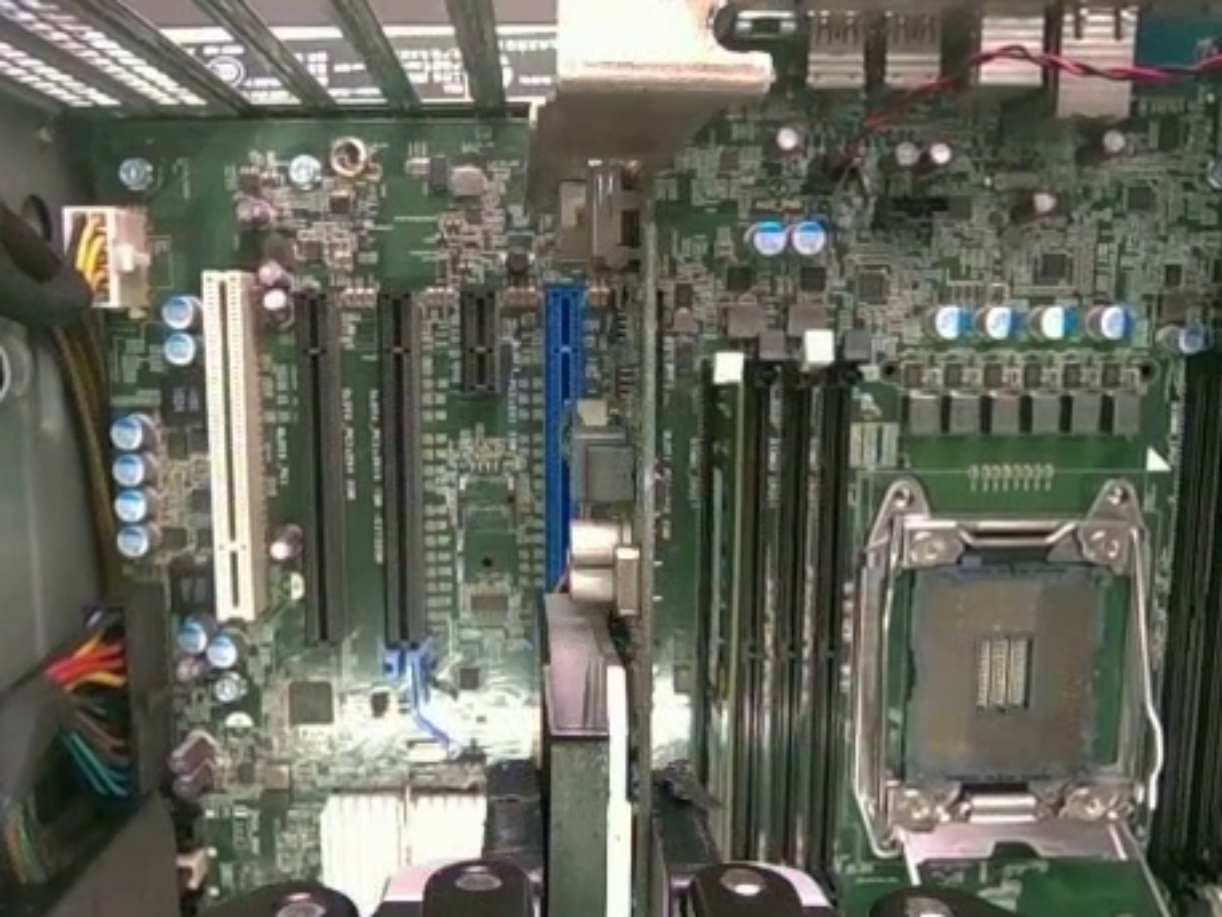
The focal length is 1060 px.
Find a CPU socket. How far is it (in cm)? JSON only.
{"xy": [1006, 717], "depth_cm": 27.7}
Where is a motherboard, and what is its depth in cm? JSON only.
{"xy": [934, 442], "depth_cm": 26.9}
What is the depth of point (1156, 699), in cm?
27.8
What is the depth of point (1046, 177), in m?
0.261
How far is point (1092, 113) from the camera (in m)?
0.232
